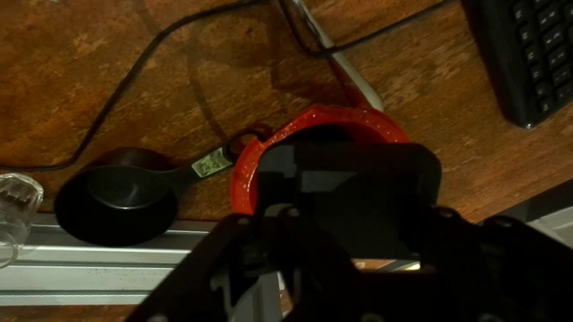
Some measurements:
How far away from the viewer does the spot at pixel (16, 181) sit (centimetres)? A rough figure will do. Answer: 26 cm or so.
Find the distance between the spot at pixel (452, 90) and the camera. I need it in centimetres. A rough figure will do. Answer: 29 cm or so.
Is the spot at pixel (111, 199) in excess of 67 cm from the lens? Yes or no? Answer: No
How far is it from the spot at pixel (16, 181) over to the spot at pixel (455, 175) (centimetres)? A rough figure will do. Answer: Close to 40 cm.
